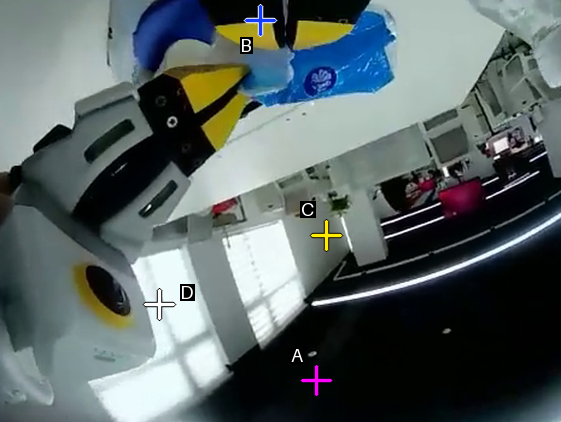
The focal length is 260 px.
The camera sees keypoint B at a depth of 0.07 metres.
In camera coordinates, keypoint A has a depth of 2.56 metres.
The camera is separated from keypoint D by 2.41 metres.
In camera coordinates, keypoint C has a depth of 6.00 metres.
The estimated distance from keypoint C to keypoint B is 6.07 metres.
